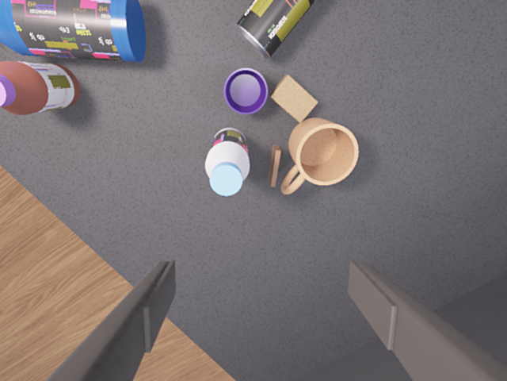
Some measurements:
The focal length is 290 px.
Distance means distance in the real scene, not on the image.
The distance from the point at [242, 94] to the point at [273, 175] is 0.114 m.
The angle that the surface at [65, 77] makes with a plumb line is 0°.
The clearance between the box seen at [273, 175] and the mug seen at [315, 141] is 0.008 m.
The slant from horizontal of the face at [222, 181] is 0°.
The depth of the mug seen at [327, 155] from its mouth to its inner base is 0.064 m.
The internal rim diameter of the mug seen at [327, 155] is 0.068 m.
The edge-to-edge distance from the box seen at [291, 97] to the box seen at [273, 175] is 0.043 m.
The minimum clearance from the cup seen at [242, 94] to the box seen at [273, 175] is 0.058 m.
